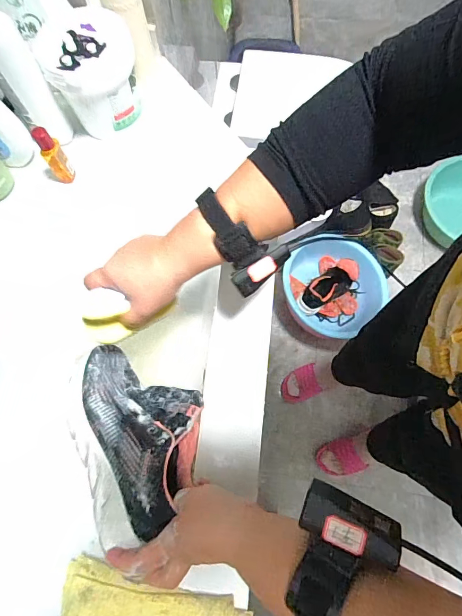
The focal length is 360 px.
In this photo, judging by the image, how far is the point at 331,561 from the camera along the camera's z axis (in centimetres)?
26.1

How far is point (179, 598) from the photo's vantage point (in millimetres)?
378

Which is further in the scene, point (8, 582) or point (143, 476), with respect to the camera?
point (8, 582)

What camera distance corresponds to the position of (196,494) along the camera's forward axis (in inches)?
13.23

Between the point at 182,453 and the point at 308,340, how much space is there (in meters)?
0.909

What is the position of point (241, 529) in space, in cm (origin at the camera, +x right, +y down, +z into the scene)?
(0.9, 18.5, 29.6)

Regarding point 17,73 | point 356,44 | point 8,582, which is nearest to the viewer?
point 8,582

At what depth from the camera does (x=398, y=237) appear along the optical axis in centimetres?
127.2

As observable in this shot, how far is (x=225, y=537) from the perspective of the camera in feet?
0.984

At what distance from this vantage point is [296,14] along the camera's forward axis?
1271 millimetres

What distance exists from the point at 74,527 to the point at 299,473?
85.3 cm

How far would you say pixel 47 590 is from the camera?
1.350 feet

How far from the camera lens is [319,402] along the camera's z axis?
121.0 centimetres

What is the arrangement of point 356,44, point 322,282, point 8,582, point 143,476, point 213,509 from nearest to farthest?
point 213,509
point 143,476
point 8,582
point 322,282
point 356,44

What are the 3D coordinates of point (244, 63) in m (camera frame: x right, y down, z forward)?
(0.040, -0.756, 1.099)

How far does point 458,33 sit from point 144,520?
46.6 centimetres

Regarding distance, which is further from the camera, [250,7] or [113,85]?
[250,7]

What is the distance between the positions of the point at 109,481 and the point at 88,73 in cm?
51.5

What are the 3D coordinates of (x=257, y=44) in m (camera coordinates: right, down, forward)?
(0.105, -1.034, 1.396)

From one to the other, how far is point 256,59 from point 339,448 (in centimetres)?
125.4

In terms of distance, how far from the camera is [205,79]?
1.154 metres

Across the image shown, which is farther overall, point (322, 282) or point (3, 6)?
point (322, 282)

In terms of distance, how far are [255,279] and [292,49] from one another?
1.410 metres
